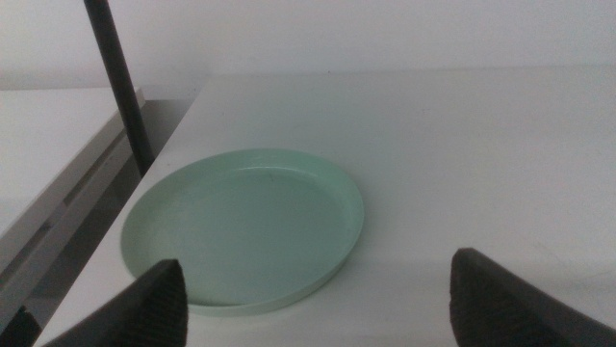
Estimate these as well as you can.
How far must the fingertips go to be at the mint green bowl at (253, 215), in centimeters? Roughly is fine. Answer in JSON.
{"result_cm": 25}
